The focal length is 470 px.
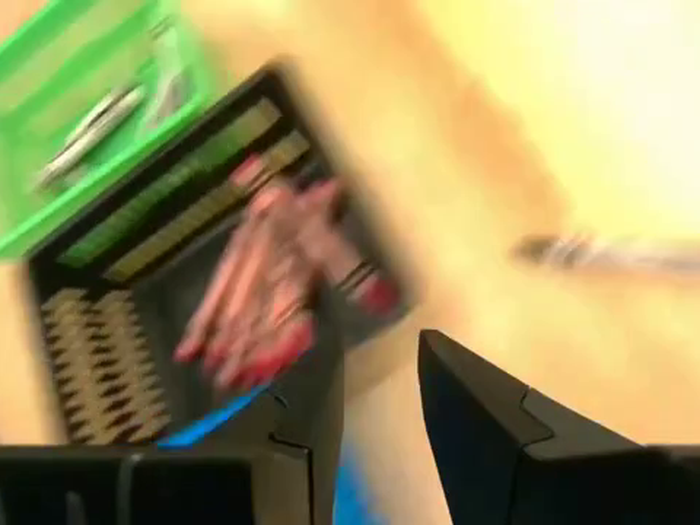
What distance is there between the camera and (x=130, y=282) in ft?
0.813

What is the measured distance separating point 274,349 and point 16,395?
0.179 metres

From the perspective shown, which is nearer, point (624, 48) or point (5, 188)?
point (624, 48)

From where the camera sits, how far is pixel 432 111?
0.699ft

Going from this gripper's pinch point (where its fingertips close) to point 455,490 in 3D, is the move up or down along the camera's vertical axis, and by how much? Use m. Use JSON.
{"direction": "down", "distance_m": 0.021}

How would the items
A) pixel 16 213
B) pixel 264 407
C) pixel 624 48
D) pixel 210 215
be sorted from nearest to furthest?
pixel 264 407 → pixel 624 48 → pixel 210 215 → pixel 16 213

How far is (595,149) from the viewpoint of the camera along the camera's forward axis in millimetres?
186

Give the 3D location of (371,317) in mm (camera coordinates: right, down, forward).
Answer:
(9, 23, 200)

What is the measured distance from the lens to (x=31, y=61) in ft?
0.837

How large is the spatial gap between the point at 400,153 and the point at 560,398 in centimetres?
12.0

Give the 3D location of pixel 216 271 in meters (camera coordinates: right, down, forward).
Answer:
(-0.066, 0.005, 0.234)

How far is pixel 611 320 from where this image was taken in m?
0.172

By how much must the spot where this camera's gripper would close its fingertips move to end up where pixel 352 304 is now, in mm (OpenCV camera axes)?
(-8, -1, 95)

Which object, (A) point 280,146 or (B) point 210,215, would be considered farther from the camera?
(B) point 210,215

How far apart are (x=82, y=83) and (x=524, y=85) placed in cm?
24.3

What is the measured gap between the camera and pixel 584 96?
19.1cm

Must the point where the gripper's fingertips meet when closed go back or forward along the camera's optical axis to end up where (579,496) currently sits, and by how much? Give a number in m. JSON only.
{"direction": "back", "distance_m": 0.060}

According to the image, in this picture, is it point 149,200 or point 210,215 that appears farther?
point 210,215

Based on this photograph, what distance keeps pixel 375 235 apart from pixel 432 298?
3.7 cm

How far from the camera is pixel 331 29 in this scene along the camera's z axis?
24.2 cm

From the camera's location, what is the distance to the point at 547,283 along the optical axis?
182mm

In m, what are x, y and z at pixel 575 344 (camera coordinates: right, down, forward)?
(0.083, 0.030, 0.175)

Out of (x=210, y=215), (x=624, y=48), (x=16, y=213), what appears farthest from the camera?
(x=16, y=213)

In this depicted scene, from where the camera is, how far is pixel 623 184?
180mm

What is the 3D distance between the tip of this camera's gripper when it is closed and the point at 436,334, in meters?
0.012

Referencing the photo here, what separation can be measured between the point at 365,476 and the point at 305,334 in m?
0.062

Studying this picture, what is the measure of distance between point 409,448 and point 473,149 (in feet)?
0.414
